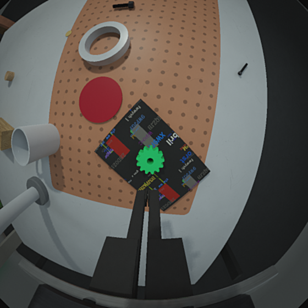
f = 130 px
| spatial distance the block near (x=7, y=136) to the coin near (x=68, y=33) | 33.1 cm |
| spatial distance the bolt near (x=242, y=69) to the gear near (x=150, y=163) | 28.4 cm |
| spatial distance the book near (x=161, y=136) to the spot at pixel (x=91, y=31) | 27.4 cm |
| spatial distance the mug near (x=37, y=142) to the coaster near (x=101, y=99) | 14.7 cm |
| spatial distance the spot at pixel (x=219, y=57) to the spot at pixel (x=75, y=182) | 42.7 cm |
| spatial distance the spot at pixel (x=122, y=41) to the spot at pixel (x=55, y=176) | 33.8 cm |
